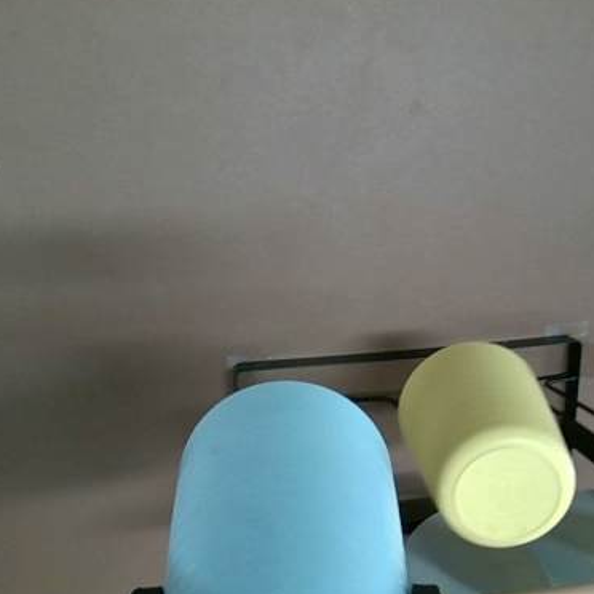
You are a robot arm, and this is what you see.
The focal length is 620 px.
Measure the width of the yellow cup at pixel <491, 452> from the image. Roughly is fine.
I'd estimate 6cm.

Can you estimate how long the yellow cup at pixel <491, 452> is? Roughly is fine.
My estimate is 10cm.

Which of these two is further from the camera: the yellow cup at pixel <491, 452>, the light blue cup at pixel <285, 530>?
The yellow cup sits farther back.

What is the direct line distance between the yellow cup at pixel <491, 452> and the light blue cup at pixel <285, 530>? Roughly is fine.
That's roughly 14cm.

